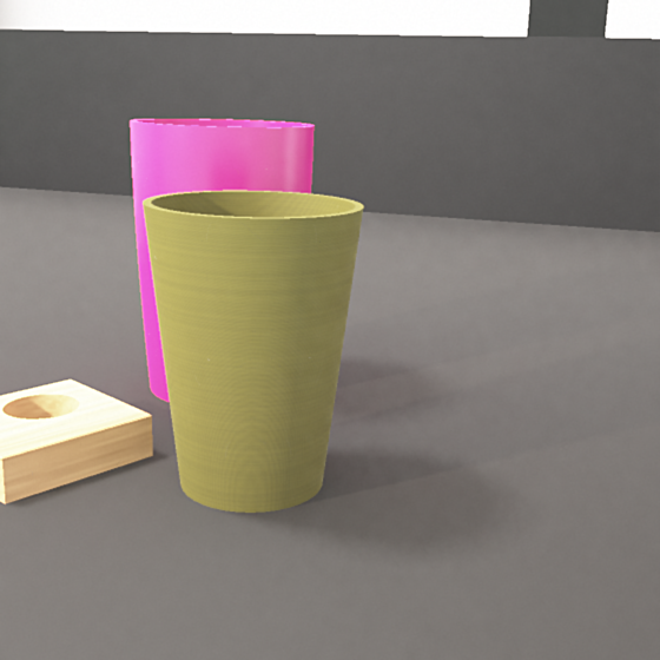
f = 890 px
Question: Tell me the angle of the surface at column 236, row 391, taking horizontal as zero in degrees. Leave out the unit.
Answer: 84

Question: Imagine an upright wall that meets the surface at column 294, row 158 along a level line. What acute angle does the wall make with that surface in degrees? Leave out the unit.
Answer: 1

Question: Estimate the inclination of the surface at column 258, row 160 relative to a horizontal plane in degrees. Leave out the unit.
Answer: 89

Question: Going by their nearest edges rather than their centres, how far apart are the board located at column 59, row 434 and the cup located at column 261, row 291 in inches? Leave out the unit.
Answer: 0.8

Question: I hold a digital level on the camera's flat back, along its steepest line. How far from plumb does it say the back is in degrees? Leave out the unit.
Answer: 15

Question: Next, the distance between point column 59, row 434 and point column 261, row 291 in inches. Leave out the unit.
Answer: 4.5

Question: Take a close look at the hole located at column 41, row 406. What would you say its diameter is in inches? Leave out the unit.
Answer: 1.3

